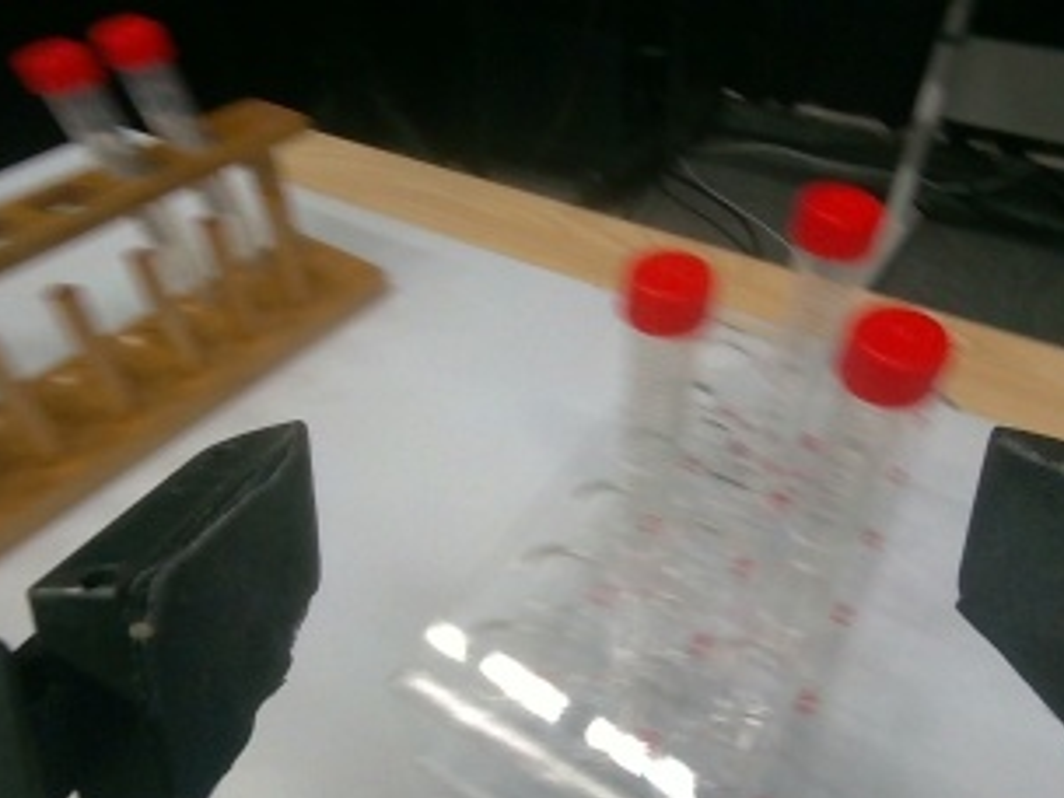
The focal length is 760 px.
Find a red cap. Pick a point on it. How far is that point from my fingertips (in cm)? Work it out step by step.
Where the fingertips would meet: pixel (622, 463), depth: about 11.2 cm
Red cap: pixel (670, 288), depth: about 16.1 cm
Forward = object depth - fingertip depth = 16.1 - 11.2 = 4.9 cm
Right of the fingertips: about 1.4 cm
Down from the fingertips: about -3.4 cm
Straight-line distance = sqrt(forward^2 + right^2 + down^2) = sqrt(4.9^2 + 1.4^2 + (-3.4)^2) = 6.1 cm
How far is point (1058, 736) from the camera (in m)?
0.219
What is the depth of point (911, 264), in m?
1.505
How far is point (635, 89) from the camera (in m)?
1.543
